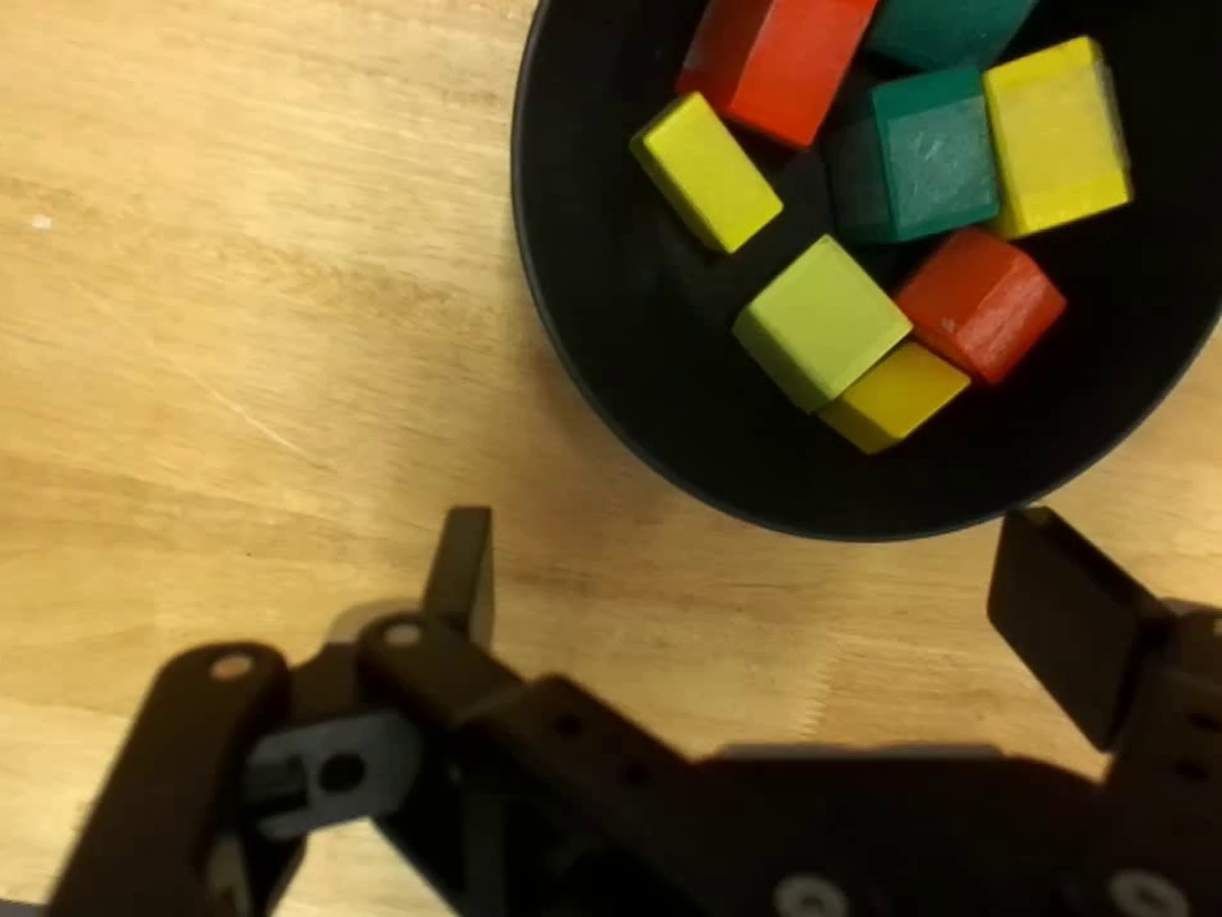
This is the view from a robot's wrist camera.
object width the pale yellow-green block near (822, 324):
0.038 m
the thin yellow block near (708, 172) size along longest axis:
0.038 m
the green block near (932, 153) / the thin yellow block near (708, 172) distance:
0.054 m
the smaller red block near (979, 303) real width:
0.035 m
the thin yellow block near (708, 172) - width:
0.022 m
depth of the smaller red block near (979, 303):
0.235 m
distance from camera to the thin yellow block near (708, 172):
0.233 m
